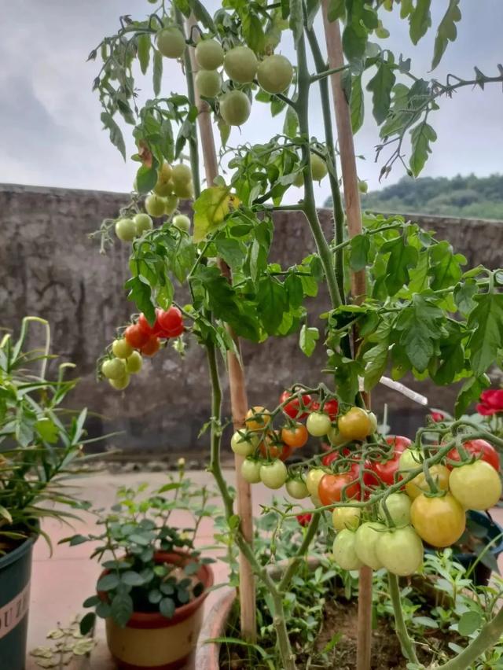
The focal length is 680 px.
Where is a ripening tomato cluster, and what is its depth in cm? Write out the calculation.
Location: (293, 438)
Opposite edges: (243, 462), (364, 410)
Span in the image = sqrt((364 - 243)^2 + (462 - 410)^2) = 132 px
Real span: about 11.8 cm
Depth = focal length * real span / span in the image = 680 * 11.8 / 132 = 60.8 cm
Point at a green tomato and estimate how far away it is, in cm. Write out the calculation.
Location: (400, 550)
Opposite edges: (388, 531), (413, 573)
Span in the image = sqrt((413 - 388)^2 + (573 - 531)^2) = 49 px
Real span: about 3.3 cm
Depth = focal length * real span / span in the image = 680 * 3.3 / 49 = 45.8 cm
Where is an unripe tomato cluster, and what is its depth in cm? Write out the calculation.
Location: (139, 345)
Opposite edges: (105, 377), (178, 308)
Span in the image = sqrt((178 - 105)^2 + (377 - 308)^2) = 100 px
Real span: about 10.8 cm
Depth = focal length * real span / span in the image = 680 * 10.8 / 100 = 73.4 cm
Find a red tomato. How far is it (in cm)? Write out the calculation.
Location: (338, 487)
Opposite edges: (317, 493), (359, 482)
Span in the image = sqrt((359 - 317)^2 + (493 - 482)^2) = 43 px
Real span: about 3.3 cm
Depth = focal length * real span / span in the image = 680 * 3.3 / 43 = 52.2 cm
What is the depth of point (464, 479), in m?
0.45
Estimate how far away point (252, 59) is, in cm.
53.1
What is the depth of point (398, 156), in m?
0.57
